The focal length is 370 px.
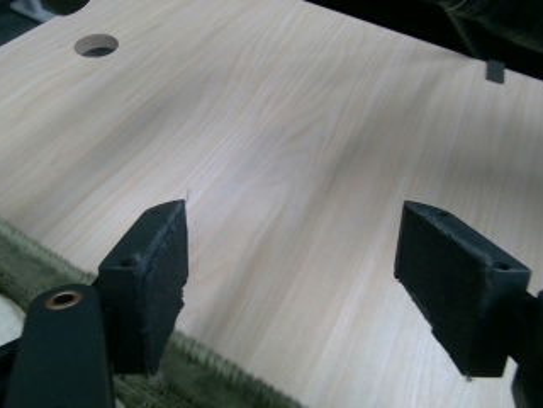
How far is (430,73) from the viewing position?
0.456m

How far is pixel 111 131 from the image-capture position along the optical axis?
0.347 meters

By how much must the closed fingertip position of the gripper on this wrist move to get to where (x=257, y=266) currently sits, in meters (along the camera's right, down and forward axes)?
(-0.018, 0.040, 0.169)

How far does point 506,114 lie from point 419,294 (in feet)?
1.379

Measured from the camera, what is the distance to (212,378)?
0.387 ft

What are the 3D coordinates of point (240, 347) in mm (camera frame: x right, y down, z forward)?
(-21, 96, 246)

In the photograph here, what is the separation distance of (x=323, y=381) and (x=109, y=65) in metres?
0.383

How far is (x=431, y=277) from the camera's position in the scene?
0.089 m

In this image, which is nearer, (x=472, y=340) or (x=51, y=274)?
(x=472, y=340)

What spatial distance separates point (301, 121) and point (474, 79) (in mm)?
243

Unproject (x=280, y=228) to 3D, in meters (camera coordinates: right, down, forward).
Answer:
(0.007, 0.020, 0.304)

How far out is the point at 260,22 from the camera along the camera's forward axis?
0.489m

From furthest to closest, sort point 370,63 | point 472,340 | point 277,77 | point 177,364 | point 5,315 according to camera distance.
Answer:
point 370,63, point 277,77, point 5,315, point 177,364, point 472,340

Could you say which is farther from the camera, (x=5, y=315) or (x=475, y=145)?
(x=475, y=145)

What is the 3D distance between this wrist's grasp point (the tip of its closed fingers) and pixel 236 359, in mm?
162

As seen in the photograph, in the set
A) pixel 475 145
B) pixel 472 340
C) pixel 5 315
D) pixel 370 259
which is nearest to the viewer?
pixel 472 340

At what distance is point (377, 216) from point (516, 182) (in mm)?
156

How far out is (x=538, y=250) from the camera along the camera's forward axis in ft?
1.047

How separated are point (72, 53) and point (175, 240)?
0.421 meters

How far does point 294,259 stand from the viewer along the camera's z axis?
0.948 feet

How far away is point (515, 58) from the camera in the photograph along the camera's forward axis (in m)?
0.481

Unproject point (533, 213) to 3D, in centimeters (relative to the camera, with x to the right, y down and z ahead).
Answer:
(24.1, 0.9, 34.3)

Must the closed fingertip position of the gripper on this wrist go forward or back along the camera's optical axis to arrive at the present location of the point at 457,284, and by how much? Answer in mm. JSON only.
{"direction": "back", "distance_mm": 35}

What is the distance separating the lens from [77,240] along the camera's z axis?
10.95 inches

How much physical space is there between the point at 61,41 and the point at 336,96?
326mm

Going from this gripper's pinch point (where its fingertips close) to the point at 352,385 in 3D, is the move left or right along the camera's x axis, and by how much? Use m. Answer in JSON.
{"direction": "right", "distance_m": 0.046}

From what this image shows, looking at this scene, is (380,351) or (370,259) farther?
(370,259)
